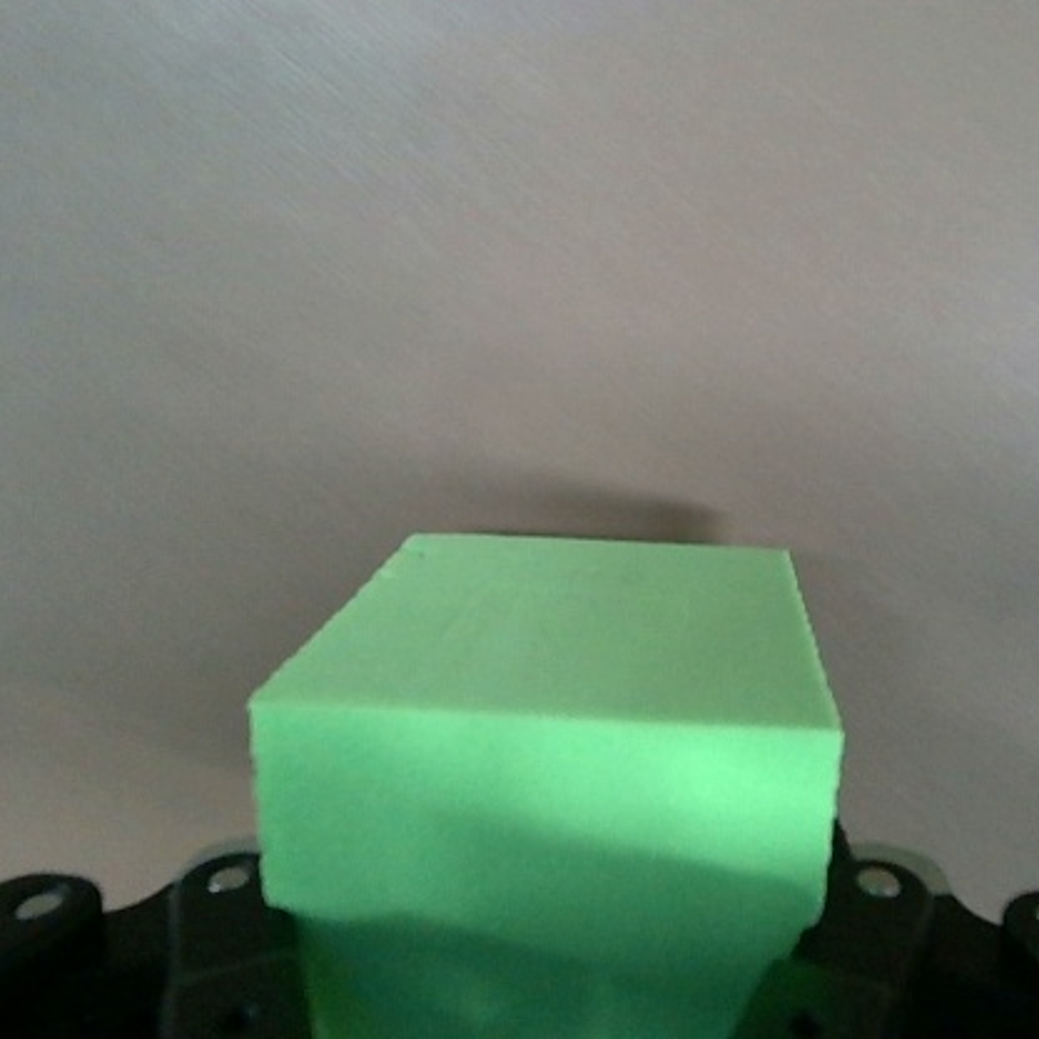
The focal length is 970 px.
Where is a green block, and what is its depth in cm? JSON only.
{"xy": [546, 763], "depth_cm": 9.8}
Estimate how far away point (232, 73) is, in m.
0.16
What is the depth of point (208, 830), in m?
0.19
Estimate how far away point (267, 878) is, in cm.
10.2
